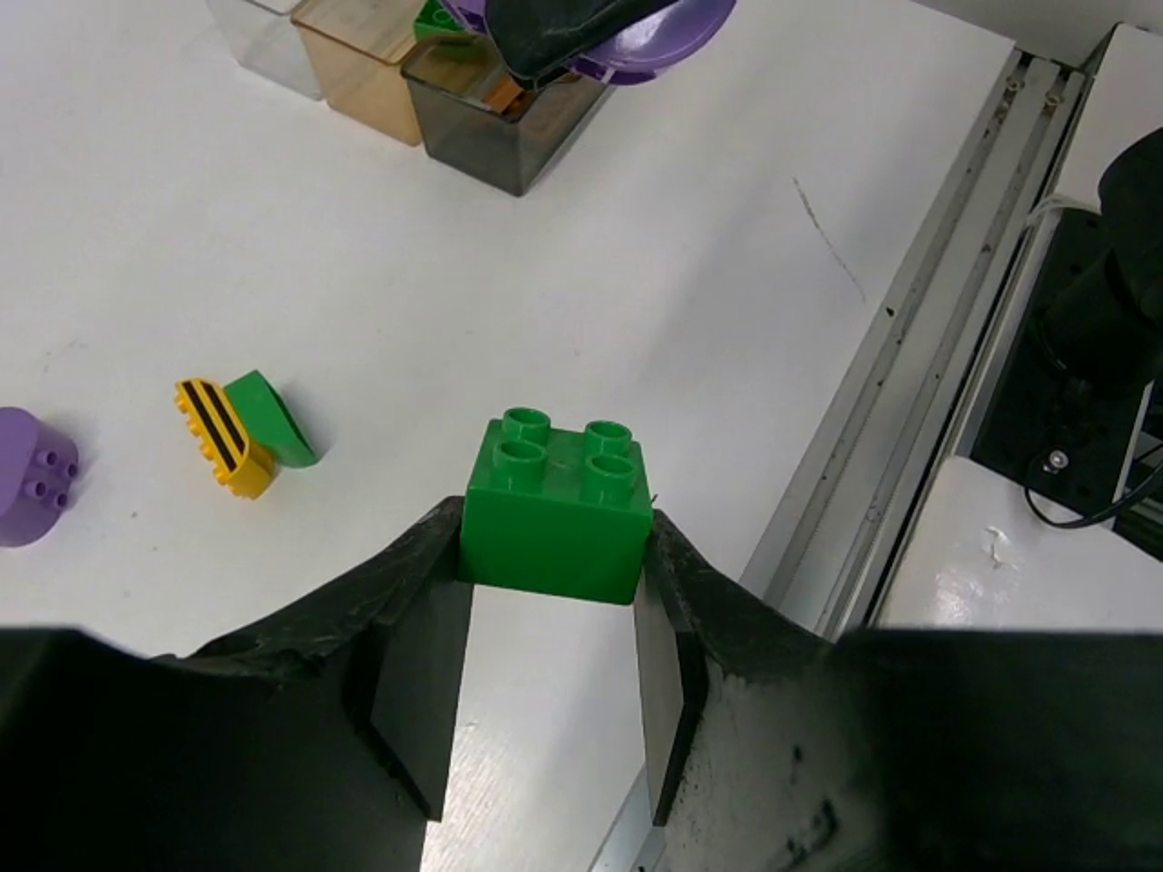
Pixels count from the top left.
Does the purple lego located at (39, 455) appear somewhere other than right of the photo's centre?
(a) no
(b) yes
b
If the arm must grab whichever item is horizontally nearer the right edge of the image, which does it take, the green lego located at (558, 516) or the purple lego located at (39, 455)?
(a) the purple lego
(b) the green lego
b
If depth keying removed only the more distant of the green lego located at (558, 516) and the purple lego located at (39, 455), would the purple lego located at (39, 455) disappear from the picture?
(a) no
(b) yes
b
